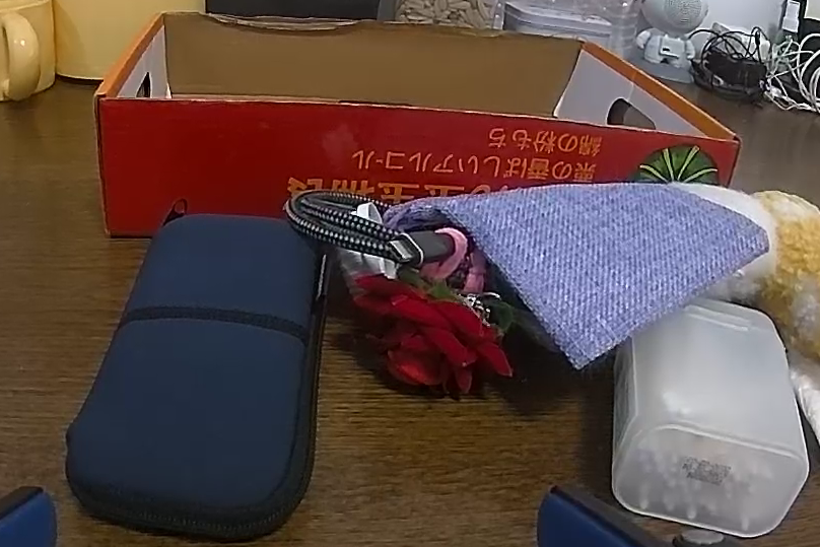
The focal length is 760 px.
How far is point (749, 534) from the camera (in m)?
0.211
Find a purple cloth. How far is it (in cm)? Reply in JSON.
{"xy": [599, 258], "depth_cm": 24.9}
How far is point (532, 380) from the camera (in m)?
0.284
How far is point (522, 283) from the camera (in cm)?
24.9
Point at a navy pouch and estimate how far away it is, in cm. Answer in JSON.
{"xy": [193, 432], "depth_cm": 21.6}
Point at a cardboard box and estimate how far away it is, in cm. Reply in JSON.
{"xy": [221, 116], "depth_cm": 33.1}
